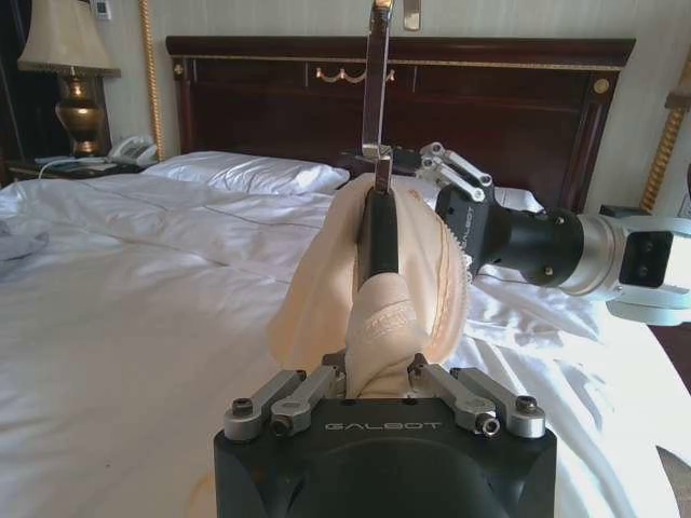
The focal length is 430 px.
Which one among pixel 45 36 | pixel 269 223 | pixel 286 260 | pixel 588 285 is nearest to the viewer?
pixel 588 285

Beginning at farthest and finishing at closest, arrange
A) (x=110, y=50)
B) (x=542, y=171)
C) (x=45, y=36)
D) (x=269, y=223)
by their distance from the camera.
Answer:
(x=110, y=50)
(x=45, y=36)
(x=542, y=171)
(x=269, y=223)

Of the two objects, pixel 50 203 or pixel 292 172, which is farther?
pixel 292 172

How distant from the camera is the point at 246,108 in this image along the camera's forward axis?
2004 millimetres

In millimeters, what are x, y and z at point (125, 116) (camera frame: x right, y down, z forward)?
(-1253, -838, 2376)

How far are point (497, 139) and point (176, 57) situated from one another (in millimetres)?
1544

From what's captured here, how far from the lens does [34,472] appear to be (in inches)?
17.38

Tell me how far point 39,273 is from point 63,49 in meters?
1.634

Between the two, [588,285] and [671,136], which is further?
[671,136]

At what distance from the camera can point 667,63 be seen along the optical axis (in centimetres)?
137.5

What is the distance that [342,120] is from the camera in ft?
6.040

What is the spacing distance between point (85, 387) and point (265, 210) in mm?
689

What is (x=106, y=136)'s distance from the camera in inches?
93.65

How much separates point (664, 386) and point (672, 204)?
3.755 ft

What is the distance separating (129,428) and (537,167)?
5.160ft

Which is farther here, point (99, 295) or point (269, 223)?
point (269, 223)

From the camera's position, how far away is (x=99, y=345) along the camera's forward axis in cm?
64.1

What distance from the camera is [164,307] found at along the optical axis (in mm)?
757

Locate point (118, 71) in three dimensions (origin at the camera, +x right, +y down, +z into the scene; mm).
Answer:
(-1197, -1005, 2193)

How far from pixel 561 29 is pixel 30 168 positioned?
232.1cm

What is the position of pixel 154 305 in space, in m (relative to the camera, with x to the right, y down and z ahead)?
(-0.346, 0.074, 0.758)

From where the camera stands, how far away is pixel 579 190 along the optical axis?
1.565 metres

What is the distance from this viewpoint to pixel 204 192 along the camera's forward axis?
4.715 ft
